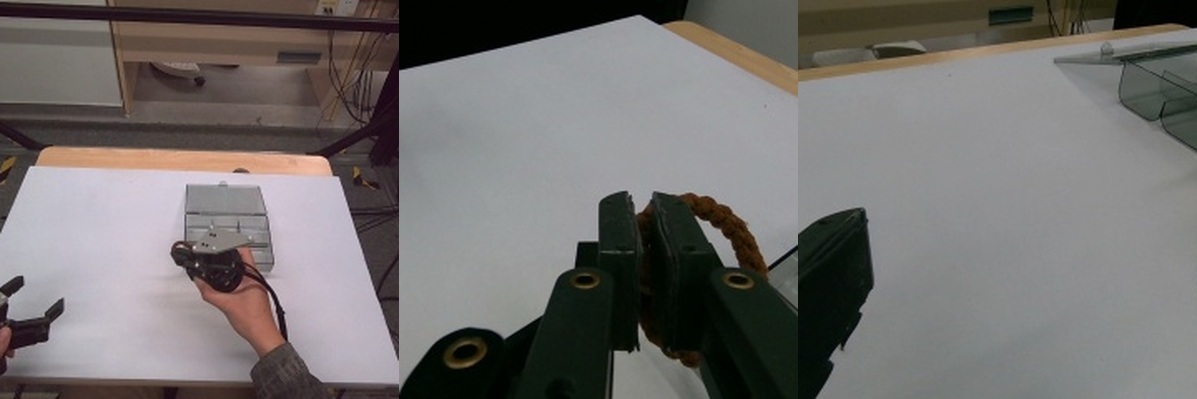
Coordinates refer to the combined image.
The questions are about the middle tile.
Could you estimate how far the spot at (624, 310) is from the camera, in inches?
2.9 in from the camera.
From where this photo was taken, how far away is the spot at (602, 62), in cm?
Roughly 42.7 cm.
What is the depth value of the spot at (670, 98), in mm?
The camera is 370 mm from the spot at (670, 98).
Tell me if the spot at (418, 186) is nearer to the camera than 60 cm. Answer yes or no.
yes
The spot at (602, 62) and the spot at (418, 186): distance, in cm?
Best guess: 25.7 cm.
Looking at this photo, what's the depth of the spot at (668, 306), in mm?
72 mm, roughly.
